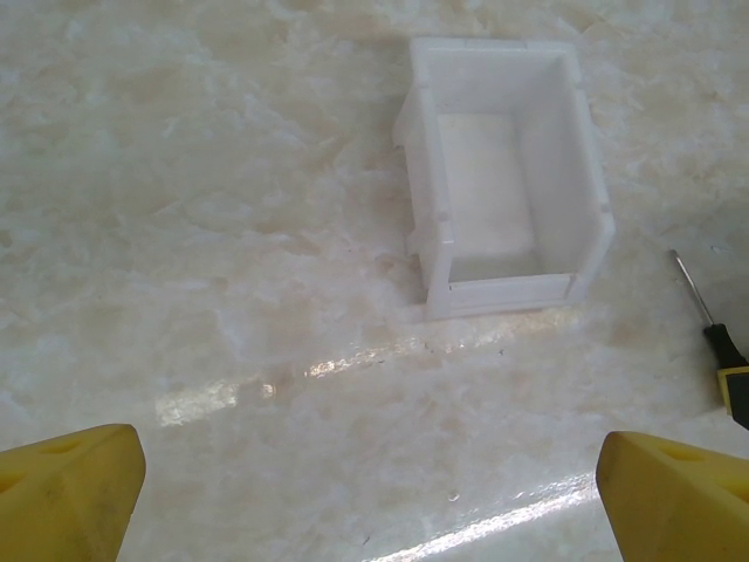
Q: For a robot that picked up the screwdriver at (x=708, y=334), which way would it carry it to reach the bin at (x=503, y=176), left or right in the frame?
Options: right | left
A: left
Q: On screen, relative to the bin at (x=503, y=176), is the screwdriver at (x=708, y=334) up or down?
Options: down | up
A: down
